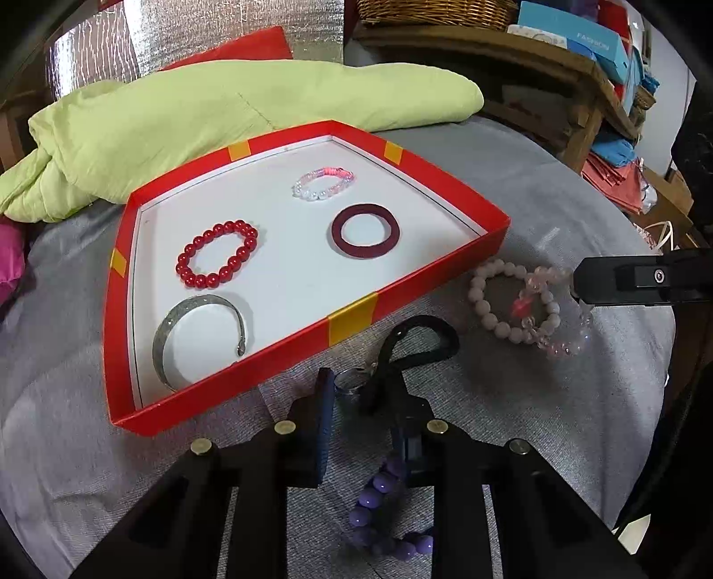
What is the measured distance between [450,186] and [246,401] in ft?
0.673

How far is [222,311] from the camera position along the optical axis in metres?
0.150

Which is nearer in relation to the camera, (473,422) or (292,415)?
(292,415)

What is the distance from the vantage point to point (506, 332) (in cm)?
13.7

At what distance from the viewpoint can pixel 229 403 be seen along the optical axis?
120 millimetres

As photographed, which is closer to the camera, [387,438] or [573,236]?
[387,438]

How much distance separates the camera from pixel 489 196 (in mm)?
236

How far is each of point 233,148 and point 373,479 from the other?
33.2 centimetres

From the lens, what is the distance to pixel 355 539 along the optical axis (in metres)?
0.082

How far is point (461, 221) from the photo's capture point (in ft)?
0.642

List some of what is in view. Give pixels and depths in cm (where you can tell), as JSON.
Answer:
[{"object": "small clear ring", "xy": [347, 382]}, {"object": "shallow red cardboard tray", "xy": [352, 316], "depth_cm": 12.6}, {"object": "clear pink bead bracelet", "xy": [560, 343]}, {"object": "purple bead bracelet", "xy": [378, 504]}, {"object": "grey cloth", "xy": [513, 423], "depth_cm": 11.1}]

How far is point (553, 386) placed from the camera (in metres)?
0.121

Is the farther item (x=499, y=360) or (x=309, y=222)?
(x=309, y=222)

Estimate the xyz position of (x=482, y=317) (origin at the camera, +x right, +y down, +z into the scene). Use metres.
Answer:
(0.073, 0.007, 0.146)

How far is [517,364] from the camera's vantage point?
13.0 cm

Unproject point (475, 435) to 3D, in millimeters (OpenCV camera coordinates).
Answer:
(56, 61, 109)

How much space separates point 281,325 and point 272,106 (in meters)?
0.301

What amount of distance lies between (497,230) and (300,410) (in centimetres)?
15.2
